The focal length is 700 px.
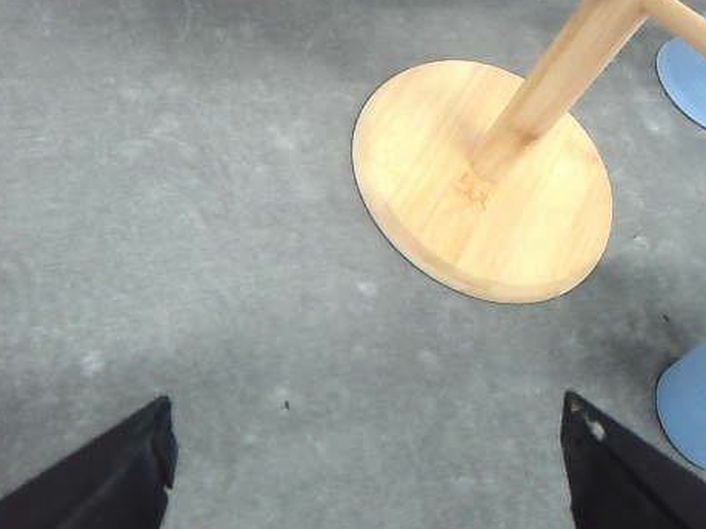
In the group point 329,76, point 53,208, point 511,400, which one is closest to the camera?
point 53,208

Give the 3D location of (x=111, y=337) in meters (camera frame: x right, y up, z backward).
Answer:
(-0.100, -0.030, -0.293)

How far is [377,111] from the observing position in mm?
375

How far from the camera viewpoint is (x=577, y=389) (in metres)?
0.346

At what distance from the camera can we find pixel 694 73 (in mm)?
459

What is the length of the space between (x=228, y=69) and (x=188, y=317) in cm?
14.3

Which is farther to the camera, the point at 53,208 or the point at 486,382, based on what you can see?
the point at 486,382

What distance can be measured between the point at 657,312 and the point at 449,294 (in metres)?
0.124

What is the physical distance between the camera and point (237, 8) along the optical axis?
1.292ft

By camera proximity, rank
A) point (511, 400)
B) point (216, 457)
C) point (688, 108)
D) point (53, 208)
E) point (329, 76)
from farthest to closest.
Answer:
point (688, 108) → point (329, 76) → point (511, 400) → point (53, 208) → point (216, 457)

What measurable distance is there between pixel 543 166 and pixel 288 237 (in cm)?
15.3

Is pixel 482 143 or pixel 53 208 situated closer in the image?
pixel 53 208

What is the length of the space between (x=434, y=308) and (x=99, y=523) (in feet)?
0.847

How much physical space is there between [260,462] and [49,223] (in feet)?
0.449

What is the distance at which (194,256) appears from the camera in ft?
1.048

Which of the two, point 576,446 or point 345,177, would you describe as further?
point 345,177

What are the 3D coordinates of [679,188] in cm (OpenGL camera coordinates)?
(20.4, 4.8, -43.4)

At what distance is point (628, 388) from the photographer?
35.5cm

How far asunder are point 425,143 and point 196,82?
0.124m

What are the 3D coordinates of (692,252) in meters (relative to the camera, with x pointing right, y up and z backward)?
(0.202, 0.007, -0.412)

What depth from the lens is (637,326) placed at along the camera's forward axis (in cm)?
37.5

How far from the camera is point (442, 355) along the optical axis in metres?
0.333

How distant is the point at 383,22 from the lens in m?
0.423
